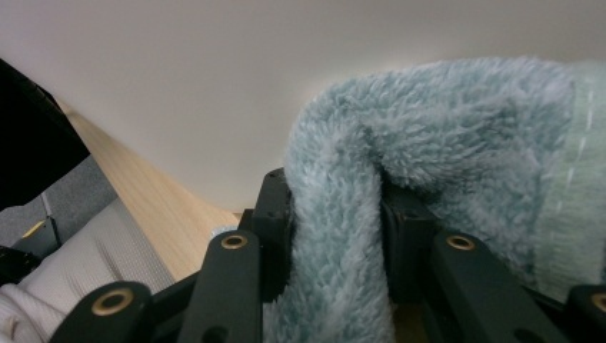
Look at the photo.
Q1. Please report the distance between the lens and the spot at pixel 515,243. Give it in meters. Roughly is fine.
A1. ~0.08 m

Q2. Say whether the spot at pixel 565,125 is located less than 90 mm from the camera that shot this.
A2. yes

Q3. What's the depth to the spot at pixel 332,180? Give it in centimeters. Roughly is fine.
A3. ~8 cm

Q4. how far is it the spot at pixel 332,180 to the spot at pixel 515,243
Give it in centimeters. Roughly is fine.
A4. ~5 cm

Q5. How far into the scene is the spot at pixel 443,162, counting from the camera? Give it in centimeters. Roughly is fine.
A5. ~8 cm

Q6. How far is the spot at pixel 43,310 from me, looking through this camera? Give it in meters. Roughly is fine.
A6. ~0.23 m

